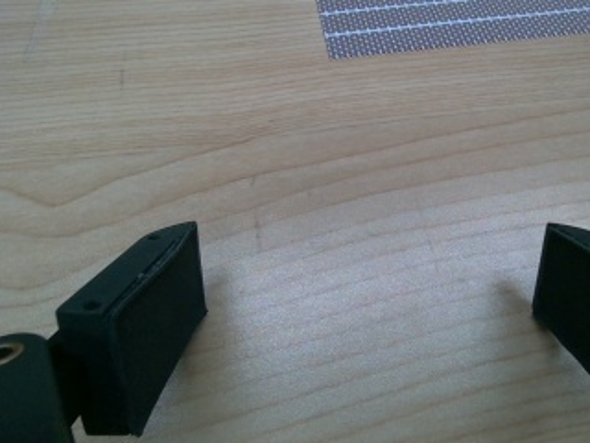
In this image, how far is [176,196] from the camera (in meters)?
0.12

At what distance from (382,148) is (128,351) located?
0.296ft

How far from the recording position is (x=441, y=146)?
0.12m

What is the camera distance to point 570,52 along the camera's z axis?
136 millimetres

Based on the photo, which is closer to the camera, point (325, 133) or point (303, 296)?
point (303, 296)

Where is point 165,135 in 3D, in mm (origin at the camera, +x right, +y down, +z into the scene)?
(-41, -28, 132)

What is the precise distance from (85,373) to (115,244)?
0.184 ft

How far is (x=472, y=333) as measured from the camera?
0.314 ft

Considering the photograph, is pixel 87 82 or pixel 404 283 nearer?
pixel 404 283

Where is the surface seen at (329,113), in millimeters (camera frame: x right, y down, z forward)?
(12, -36, 131)

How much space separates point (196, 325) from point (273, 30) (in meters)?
0.11

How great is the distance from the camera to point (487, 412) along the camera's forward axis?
87 mm

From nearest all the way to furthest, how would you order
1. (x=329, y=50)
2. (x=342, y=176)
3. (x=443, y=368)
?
(x=443, y=368)
(x=342, y=176)
(x=329, y=50)

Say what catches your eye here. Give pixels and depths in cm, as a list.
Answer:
- grey-and-white striped mat (515, 19): 14.6 cm

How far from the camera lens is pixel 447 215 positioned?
0.364 feet

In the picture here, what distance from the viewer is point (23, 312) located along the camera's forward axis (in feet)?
0.36

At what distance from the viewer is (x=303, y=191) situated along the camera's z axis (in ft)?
0.39

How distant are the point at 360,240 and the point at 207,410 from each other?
5.6 cm
